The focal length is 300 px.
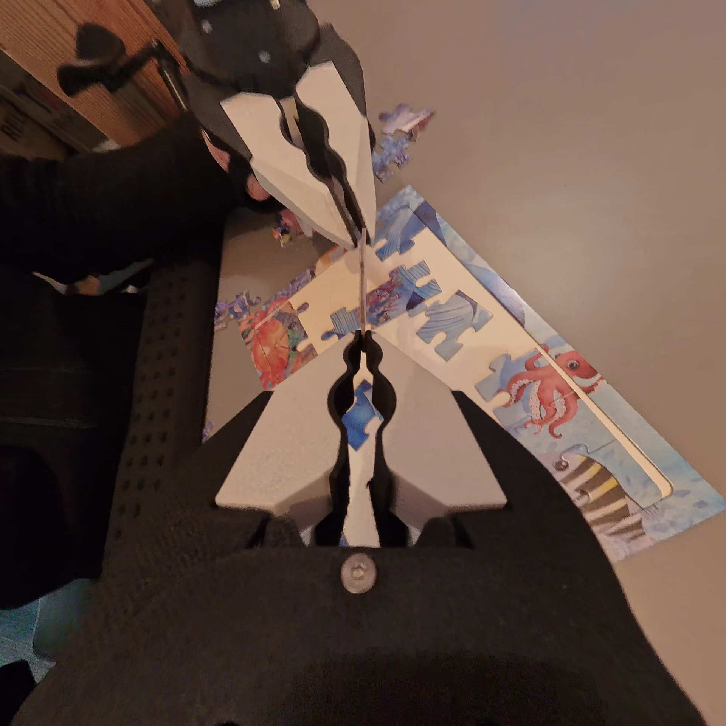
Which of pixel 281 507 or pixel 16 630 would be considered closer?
pixel 281 507

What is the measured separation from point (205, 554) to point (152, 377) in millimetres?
328

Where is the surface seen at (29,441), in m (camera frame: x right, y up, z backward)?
(-0.277, -0.065, -0.253)

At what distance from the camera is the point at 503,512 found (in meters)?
0.063

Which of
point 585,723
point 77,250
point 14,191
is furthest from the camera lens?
point 77,250

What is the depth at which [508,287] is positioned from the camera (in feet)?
0.727

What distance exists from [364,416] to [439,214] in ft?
0.595

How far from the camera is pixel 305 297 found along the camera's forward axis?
11.58 inches

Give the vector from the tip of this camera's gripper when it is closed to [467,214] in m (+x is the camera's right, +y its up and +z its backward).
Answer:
(0.085, 0.107, -0.097)

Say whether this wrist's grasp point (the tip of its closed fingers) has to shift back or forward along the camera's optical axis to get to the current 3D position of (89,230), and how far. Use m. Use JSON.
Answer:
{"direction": "forward", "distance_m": 0.170}

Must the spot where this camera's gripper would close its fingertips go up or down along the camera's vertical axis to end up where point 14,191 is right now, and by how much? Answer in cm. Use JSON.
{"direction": "up", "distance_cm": 14.9}

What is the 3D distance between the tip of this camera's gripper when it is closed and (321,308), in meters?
0.140

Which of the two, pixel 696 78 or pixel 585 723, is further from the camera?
pixel 696 78

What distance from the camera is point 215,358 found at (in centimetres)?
32.1

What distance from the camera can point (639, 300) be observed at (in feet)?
0.617

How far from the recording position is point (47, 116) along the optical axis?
6.387ft

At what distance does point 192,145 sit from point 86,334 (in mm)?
218

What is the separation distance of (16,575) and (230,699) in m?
0.388

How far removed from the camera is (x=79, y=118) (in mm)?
2025

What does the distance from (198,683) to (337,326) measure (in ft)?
0.799

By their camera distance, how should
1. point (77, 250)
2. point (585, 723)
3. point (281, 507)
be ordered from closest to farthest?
point (585, 723) → point (281, 507) → point (77, 250)

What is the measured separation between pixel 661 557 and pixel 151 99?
90.3cm

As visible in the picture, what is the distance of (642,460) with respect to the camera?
6.66 inches

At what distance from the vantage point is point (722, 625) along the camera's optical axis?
0.471 feet

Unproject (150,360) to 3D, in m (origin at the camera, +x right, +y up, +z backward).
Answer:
(-0.229, 0.003, -0.329)

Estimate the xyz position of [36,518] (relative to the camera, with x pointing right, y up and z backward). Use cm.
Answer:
(-27.9, -13.3, -26.0)

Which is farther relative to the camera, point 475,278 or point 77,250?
point 77,250
